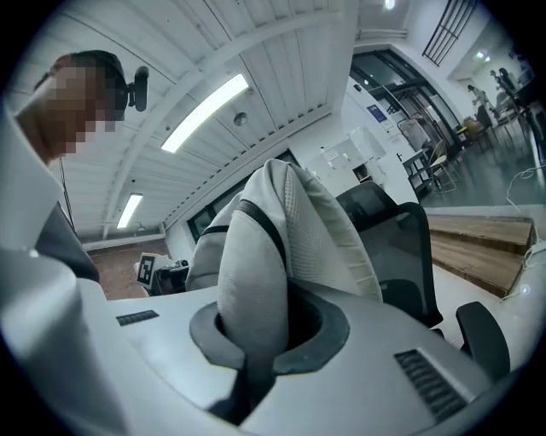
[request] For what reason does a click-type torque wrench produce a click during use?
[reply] It clicks to signal that the preset torque has been reached.
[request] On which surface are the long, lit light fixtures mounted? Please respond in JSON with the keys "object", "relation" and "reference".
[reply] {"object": "long light fixtures", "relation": "on", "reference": "ceiling"}
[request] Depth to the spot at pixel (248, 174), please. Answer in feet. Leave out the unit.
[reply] 10.3
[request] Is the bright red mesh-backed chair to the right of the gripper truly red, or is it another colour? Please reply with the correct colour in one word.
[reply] Black
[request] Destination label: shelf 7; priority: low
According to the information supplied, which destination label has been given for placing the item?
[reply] Shelf 7
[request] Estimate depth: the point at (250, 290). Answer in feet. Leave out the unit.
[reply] 0.2
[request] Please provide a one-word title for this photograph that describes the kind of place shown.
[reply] Workspace
